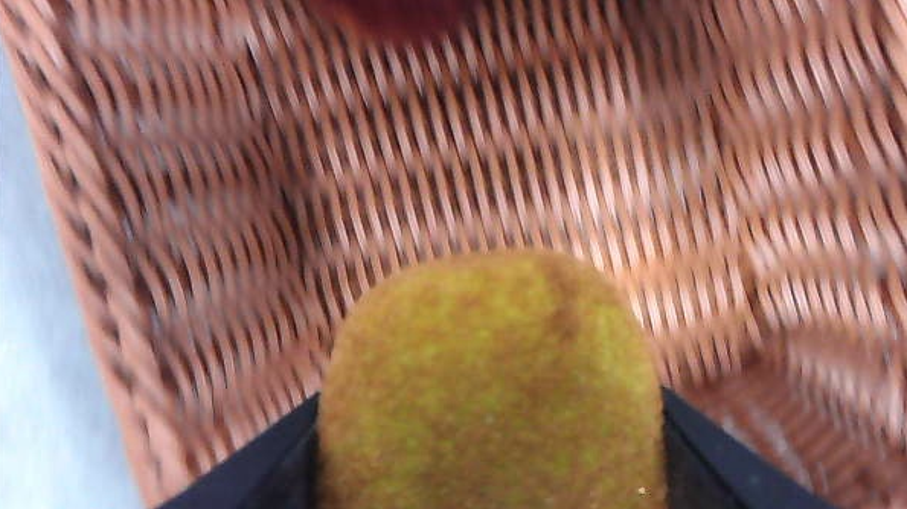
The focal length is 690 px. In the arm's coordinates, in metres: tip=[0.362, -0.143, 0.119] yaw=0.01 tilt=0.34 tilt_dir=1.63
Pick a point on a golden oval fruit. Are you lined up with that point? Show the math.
Golden oval fruit: at (493, 428)
Where the gripper would land: (497, 409)
Offset right in the picture: about 0.000 m
Offset up in the picture: about 0.004 m
Picture right, in the arm's axes = (cos(yaw), sin(yaw)) = (cos(0.01), sin(0.01)) = (1.000, 0.010)
Picture up, in the arm's axes = (-sin(yaw), cos(yaw)) = (-0.010, 1.000)
Move = offset right * picture right + offset up * picture up = 0.000 * (1.000, 0.010) + 0.004 * (-0.010, 1.000) = (0.000, 0.004) m
New position = tip + move = (0.362, -0.143) + (0.000, 0.004) = (0.362, -0.139) m
Length of the move = sqrt(0.000^2 + 0.004^2) = 0.004 m
Lined up (within 0.02 m)? 0.004 < 0.02, so yes
